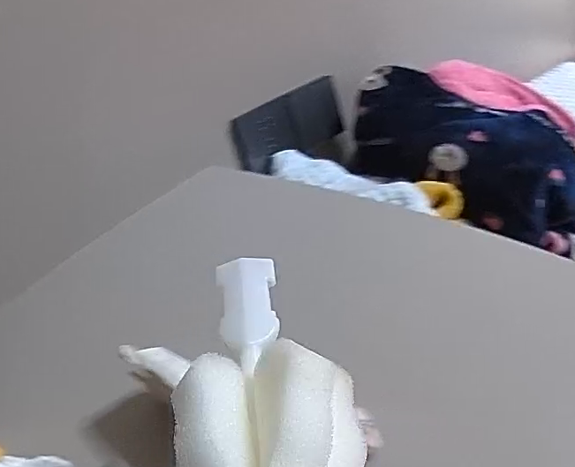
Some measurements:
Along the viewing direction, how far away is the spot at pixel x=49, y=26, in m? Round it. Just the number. 0.46
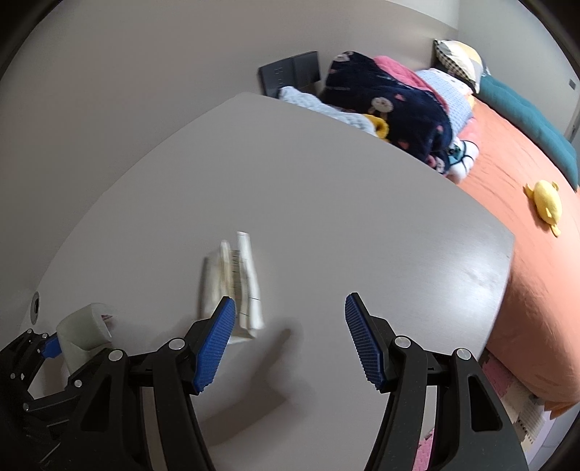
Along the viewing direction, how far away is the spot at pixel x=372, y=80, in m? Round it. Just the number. 0.35
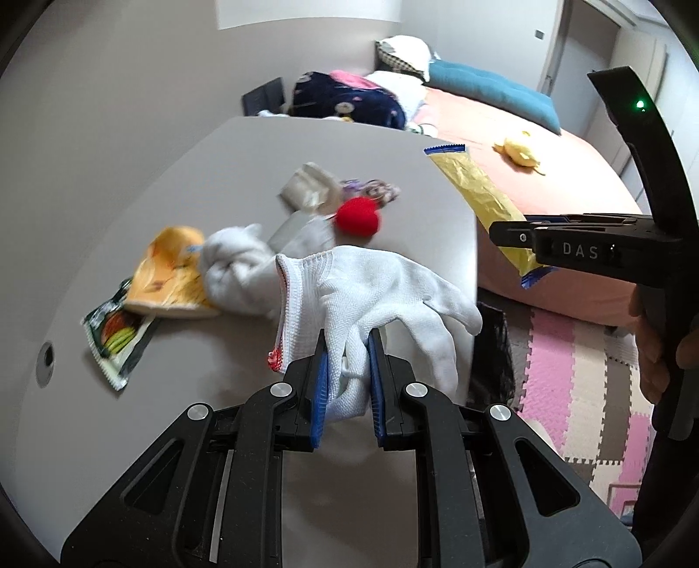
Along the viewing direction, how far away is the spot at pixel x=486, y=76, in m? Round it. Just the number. 1.39
